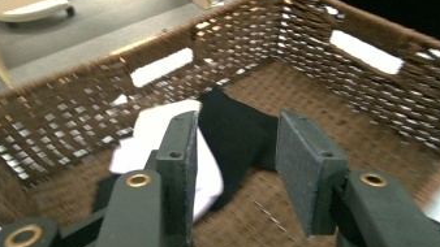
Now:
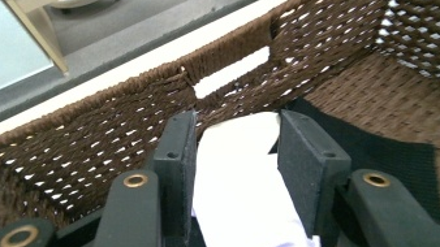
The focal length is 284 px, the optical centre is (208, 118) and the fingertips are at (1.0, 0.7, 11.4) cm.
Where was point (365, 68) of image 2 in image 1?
[269, 71]
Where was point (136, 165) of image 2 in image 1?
[82, 139]
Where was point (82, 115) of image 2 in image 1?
[39, 89]
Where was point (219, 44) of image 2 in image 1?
[150, 43]
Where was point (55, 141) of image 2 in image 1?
[15, 109]
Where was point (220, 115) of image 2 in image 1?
[153, 100]
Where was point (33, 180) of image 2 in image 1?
out of view
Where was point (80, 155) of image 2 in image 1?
[34, 124]
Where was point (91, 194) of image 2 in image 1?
[42, 163]
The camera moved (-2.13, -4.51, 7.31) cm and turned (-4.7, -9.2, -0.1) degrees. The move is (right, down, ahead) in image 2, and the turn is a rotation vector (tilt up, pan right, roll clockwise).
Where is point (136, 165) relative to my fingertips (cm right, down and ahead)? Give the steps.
Match in image 1: (82, 139)
Lens distortion: small
Without the rotation = (82, 139) rotated by (4.7, 9.2, 0.1) degrees = (134, 115)
Disparity in y = 115 − 165 = -50 px
Pixels from centre = 115 − 118 = -3 px
Depth = (focal length × move down − pixels from centre × move ahead) / disparity = (284 × (-4.51) − (-3) × 7.31) / (-50) = (-1280.84 − (-21.93)) / (-50) = -1258.91 / (-50) = 25.2 cm
Right of the camera = (x − centre x) × depth / focal length = (136 − 208) × 25.2 / 284 = -6.4 cm
Down from the camera = (y − centre y) × depth / focal length = (165 − 118) × 25.2 / 284 = 4.2 cm
From the fingertips = (right, down, depth) − fingertips = (-6.4, 4.2, 25.2) − (1.0, 0.7, 11.4) = (-7.4, 3.5, 13.8) cm
Between the fingers? no
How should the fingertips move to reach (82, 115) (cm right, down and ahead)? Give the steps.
Match in image 1: (39, 89)
Lens distortion: small
Without the rotation = (39, 89) rotated by (4.7, 9.2, 0.1) degrees = (94, 68)
Disparity in y = 68 − 115 = -47 px
Pixels from centre = 68 − 118 = -50 px
Depth = (focal length × move down − pixels from centre × move ahead) / disparity = (284 × (-4.51) − (-50) × 7.31) / (-47) = (-1280.84 − (-365.5)) / (-47) = -915.34 / (-47) = 19.5 cm
Right of the camera = (x − centre x) × depth / focal length = (82 − 208) × 19.5 / 284 = -8.7 cm
Down from the camera = (y − centre y) × depth / focal length = (115 − 118) × 19.5 / 284 = -0.2 cm
From the fingertips = (right, down, depth) − fingertips = (-8.7, -0.2, 19.5) − (1.0, 0.7, 11.4) = (-9.7, -0.9, 8.1) cm
Between the fingers? no
